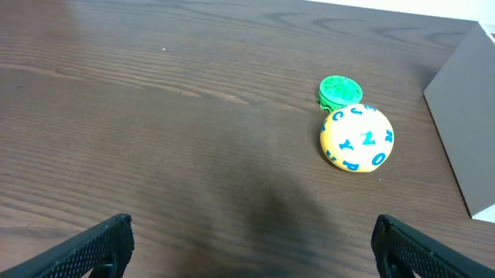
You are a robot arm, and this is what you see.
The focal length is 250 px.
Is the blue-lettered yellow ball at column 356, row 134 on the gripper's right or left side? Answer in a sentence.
The blue-lettered yellow ball at column 356, row 134 is positioned to the gripper's right.
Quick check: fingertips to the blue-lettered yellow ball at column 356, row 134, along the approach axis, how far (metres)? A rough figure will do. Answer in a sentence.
The forward offset of the blue-lettered yellow ball at column 356, row 134 from the gripper's fingertips along the gripper's pointing direction is 0.12m.
